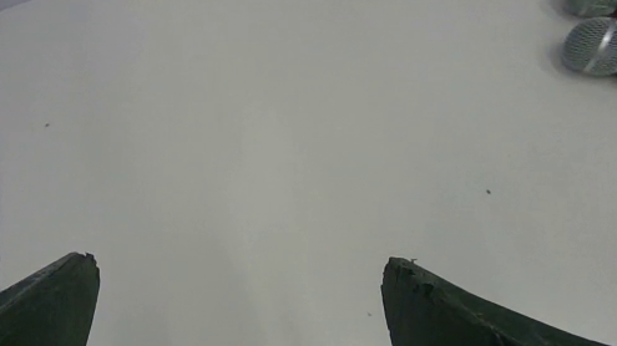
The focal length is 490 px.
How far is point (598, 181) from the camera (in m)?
0.420
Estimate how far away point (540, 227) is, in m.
0.412
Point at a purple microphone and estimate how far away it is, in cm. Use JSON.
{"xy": [601, 46], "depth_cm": 42.8}
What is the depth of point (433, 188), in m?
0.443
